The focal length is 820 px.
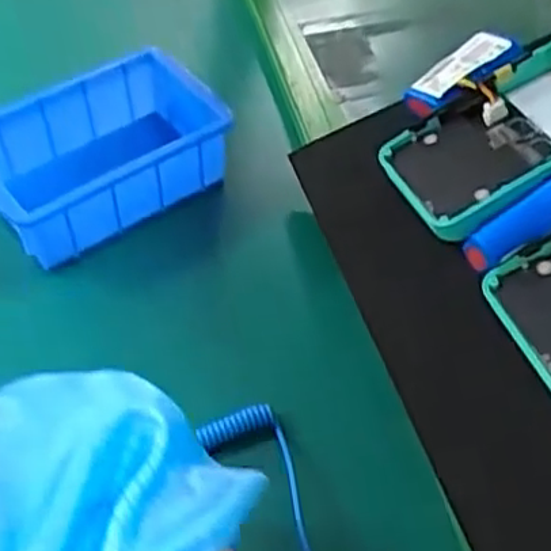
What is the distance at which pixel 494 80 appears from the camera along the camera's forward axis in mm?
447

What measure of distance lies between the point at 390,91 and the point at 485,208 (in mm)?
160

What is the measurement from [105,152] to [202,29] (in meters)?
0.153

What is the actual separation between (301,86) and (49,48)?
0.675 feet

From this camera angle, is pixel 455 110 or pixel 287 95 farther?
pixel 287 95

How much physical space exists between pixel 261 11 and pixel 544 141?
278 mm

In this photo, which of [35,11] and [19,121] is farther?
[35,11]

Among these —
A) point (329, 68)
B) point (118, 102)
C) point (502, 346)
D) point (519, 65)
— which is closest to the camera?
point (502, 346)

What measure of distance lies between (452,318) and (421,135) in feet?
0.335

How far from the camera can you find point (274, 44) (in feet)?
1.915

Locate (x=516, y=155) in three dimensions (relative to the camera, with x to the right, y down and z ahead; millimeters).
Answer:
(128, -64, 430)

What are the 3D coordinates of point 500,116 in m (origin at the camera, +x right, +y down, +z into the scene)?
(0.123, -0.087, 0.442)

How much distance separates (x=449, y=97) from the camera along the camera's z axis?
0.448m

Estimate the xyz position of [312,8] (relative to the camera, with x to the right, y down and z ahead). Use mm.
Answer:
(28, -202, 611)

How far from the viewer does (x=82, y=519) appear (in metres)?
0.231

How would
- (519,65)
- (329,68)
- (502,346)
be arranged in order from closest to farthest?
(502,346) → (519,65) → (329,68)

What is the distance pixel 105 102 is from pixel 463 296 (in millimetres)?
253

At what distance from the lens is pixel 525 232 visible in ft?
1.249

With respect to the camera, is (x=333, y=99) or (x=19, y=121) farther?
(x=333, y=99)

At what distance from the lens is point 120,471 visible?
24.1cm

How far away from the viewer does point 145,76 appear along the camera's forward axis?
50.8 centimetres

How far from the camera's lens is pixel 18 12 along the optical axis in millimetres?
603

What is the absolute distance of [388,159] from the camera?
1.452 feet
